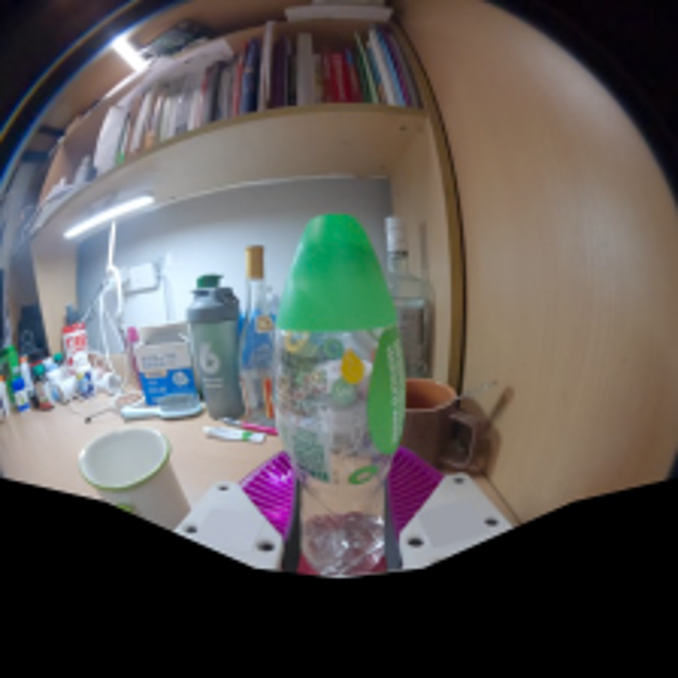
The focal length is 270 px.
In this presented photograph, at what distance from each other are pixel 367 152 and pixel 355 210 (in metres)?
0.24

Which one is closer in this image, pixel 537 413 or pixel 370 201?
pixel 537 413

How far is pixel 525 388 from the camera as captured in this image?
194mm

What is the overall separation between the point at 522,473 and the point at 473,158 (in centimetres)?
33.7

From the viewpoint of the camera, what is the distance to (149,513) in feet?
0.39

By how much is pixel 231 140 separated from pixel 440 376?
1.518ft

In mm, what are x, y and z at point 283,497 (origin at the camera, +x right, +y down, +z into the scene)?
(-23, 65, 92)

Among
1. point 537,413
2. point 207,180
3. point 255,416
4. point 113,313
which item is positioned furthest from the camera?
point 113,313

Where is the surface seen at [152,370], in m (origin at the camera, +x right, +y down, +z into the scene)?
(-0.363, 0.065, 0.419)

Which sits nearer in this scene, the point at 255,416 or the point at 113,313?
the point at 255,416

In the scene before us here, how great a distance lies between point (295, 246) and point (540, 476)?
66.0 cm

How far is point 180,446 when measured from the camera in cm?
30.6

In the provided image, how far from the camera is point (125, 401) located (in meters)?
0.41

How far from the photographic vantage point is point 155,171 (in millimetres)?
299

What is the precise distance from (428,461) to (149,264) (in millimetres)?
819

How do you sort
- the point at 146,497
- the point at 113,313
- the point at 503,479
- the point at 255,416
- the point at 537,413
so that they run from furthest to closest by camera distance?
the point at 113,313, the point at 255,416, the point at 503,479, the point at 537,413, the point at 146,497

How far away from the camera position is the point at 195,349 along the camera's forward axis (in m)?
0.38

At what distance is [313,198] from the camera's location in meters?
0.61

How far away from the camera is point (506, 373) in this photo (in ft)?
0.73

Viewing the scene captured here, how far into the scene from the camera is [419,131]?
0.29 metres

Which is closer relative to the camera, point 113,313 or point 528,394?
point 528,394

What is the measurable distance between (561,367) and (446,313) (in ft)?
0.59

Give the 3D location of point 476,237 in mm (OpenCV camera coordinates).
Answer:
(156, -113, 256)
